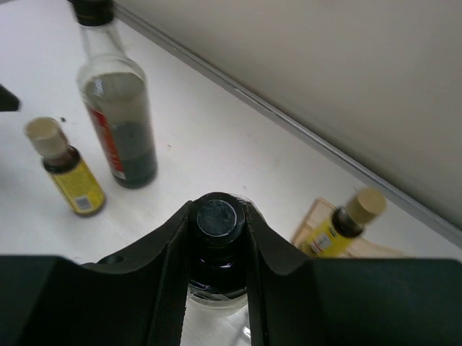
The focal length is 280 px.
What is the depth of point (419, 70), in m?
0.358
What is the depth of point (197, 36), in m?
0.562
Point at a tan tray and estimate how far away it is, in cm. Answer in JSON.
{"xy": [362, 248], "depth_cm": 39.1}
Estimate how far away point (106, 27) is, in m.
0.220
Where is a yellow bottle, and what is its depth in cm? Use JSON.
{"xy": [330, 238], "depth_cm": 30.4}
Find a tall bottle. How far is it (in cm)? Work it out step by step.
Position in the image: (111, 81)
Edges: (84, 102), (144, 78)
Size in pixels = √((144 − 84)² + (102 − 78)²) = 65 px
Real size ≈ 6.2 cm
Distance from the camera = focal length × real size / size in pixels = 280 × 6.2 / 65 = 26.7 cm
